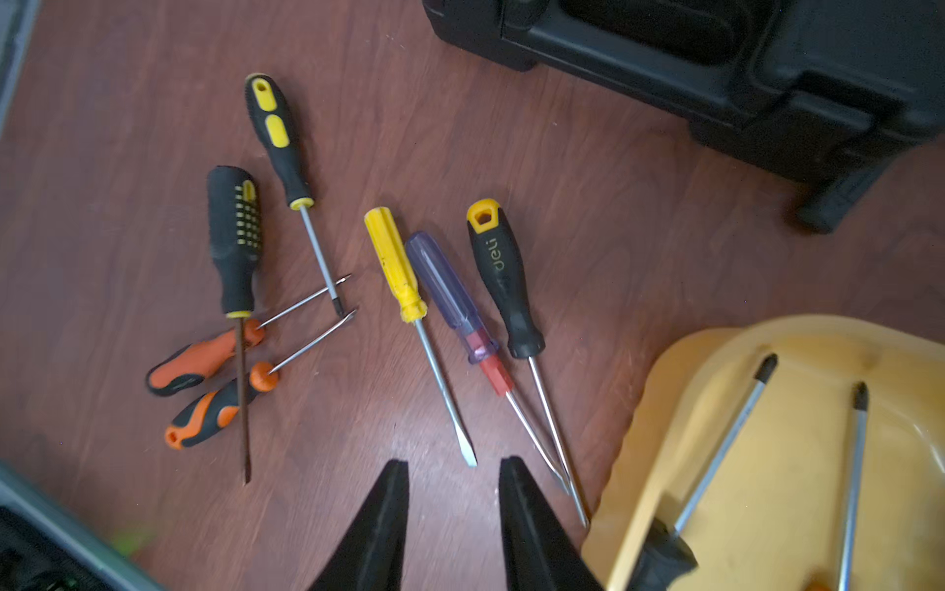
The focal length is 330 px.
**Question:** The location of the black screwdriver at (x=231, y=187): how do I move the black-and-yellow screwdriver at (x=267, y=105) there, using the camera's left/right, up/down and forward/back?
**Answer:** 2.6 centimetres left, 4.8 centimetres down and 0.4 centimetres forward

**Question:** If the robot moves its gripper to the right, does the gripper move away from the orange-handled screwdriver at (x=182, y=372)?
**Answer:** Yes

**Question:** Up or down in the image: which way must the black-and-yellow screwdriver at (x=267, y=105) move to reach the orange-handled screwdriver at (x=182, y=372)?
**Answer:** Down

